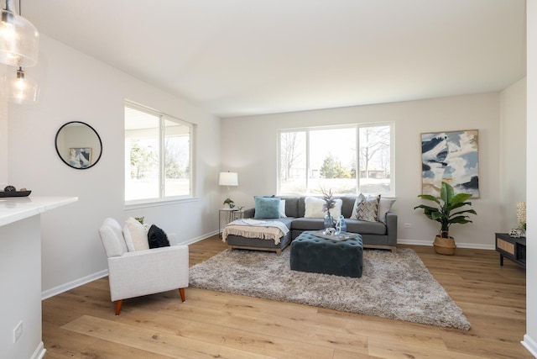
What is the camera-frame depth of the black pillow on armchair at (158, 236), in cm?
270.9
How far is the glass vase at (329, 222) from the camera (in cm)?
374.6
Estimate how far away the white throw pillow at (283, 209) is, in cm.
532.4
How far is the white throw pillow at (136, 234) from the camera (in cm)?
267.6
